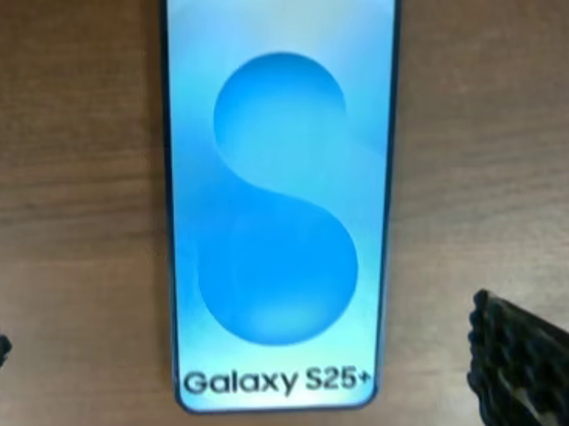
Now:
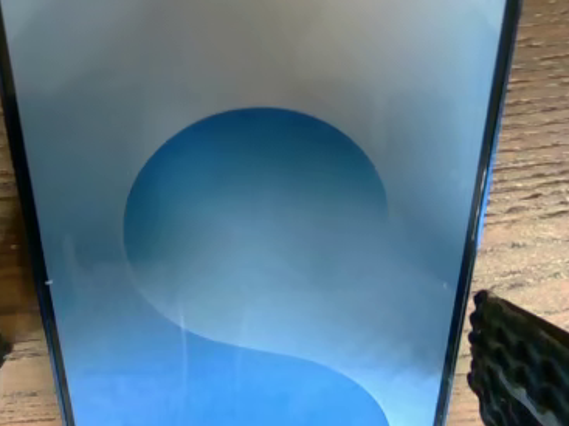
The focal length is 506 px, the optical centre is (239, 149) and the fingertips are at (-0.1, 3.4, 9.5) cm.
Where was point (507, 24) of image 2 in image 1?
[396, 16]
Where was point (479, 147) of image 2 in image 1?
[390, 75]
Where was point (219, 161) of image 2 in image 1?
[262, 80]
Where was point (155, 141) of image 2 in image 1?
[232, 69]
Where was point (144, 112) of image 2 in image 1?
[228, 54]
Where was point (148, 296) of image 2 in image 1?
[221, 155]
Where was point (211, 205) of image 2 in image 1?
[257, 102]
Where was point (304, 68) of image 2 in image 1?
[303, 34]
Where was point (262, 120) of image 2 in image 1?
[283, 59]
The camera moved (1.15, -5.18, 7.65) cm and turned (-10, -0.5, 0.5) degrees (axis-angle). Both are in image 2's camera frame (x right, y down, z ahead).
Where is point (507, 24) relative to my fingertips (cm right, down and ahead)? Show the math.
Same point in image 1: (396, 16)
Lens distortion: small
With the camera's turn undone = (396, 16) rotated by (10, 0.5, -0.5) degrees = (410, -86)
Shift in y = -86 - 24 = -110 px
Pixels from centre = -86 - 149 = -235 px
Depth = (focal length * move down - pixels from centre * move ahead) / shift = (506 * (-5.18) - (-235) * 7.65) / (-110) = (-2621.08 - (-1797.75)) / (-110) = -823.33 / (-110) = 7.5 cm
Right of the camera = (x - centre x) * depth / focal length = (507 - 239) * 7.5 / 506 = 4.0 cm
Down from the camera = (y - centre y) * depth / focal length = (24 - 149) * 7.5 / 506 = -1.9 cm
From the fingertips = (right, down, depth) - fingertips = (4.0, -1.9, 7.5) - (-0.1, 3.4, 9.5) = (4.1, -5.3, -2.0) cm
Between the fingers? no
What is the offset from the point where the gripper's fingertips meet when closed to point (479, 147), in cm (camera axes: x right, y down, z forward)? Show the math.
Same point in image 1: (390, 75)
Lens distortion: small
With the camera's turn undone = (390, 75) rotated by (10, 0.5, -0.5) degrees = (400, -20)
Shift in y = -20 - 147 = -167 px
Pixels from centre = -20 - 149 = -169 px
Depth = (focal length * move down - pixels from centre * move ahead) / shift = (506 * (-5.18) - (-169) * 7.65) / (-167) = (-2621.08 - (-1292.85)) / (-167) = -1328.23 / (-167) = 8.0 cm
Right of the camera = (x - centre x) * depth / focal length = (479 - 239) * 8.0 / 506 = 3.8 cm
Down from the camera = (y - centre y) * depth / focal length = (147 - 149) * 8.0 / 506 = 0.0 cm
From the fingertips = (right, down, depth) - fingertips = (3.8, 0.0, 8.0) - (-0.1, 3.4, 9.5) = (3.9, -3.4, -1.5) cm
Between the fingers? no
